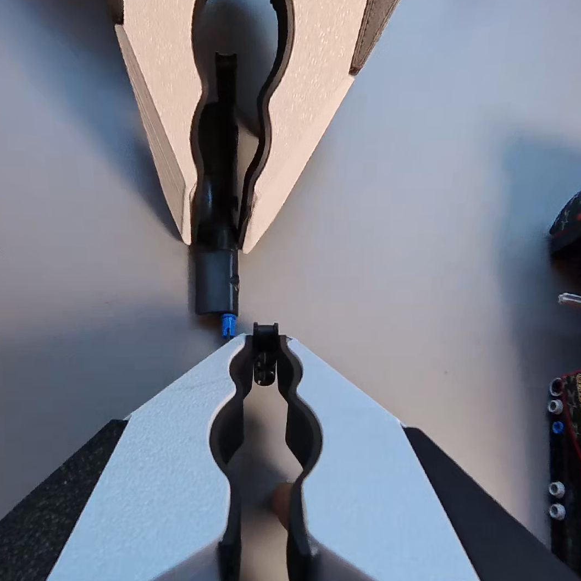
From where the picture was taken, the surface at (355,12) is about 0.142 m away.
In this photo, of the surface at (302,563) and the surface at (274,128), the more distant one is the surface at (274,128).
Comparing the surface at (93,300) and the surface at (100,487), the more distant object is the surface at (93,300).
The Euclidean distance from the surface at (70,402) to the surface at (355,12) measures 0.143 m.
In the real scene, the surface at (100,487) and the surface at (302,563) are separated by 0.038 m, point to point.
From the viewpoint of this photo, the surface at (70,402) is 0.139 m away.
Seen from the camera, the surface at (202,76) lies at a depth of 0.141 m.
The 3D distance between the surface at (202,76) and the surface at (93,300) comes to 0.078 m.
